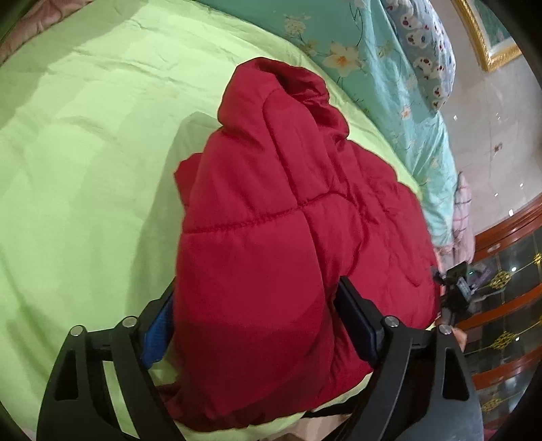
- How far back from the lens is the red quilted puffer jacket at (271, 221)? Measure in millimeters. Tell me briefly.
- 107 mm.
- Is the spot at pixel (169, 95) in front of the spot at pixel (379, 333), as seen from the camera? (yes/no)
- no
